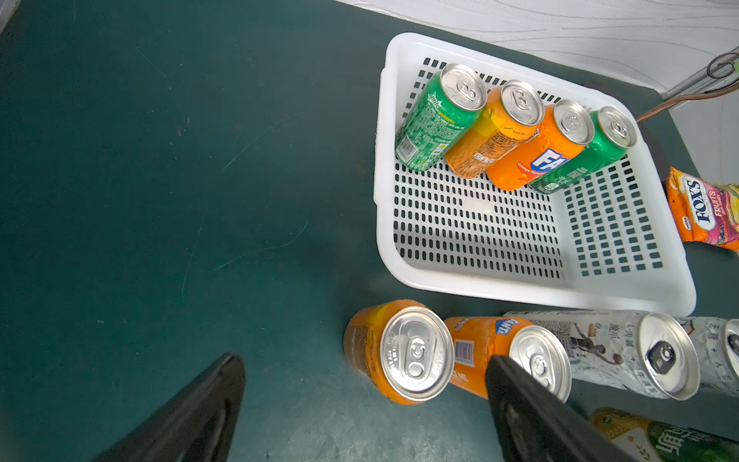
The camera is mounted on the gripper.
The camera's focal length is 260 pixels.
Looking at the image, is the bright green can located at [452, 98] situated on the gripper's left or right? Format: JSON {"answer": "right"}
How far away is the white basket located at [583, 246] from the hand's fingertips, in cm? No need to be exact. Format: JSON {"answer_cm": 39}
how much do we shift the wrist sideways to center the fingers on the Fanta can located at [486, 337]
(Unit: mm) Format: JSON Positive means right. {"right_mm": 98}
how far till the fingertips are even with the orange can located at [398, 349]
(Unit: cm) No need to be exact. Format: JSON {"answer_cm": 6}
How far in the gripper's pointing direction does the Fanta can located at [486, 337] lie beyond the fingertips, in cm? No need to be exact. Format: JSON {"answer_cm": 9}
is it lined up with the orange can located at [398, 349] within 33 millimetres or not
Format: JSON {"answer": false}
